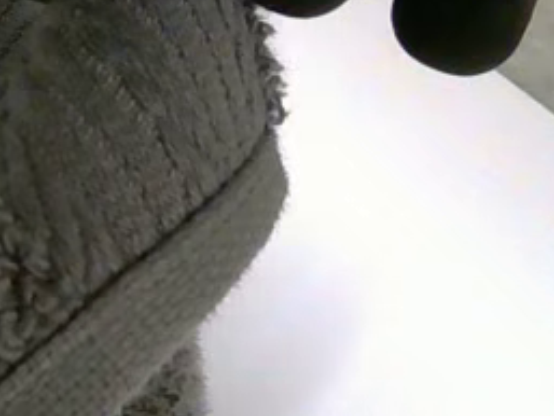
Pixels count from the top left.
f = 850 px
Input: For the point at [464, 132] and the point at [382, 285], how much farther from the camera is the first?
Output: 16.6cm
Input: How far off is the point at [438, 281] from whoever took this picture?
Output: 41.9cm
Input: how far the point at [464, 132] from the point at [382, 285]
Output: 20.0cm
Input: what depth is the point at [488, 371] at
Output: 38.7cm
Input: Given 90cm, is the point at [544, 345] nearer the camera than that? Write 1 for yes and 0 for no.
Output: 1
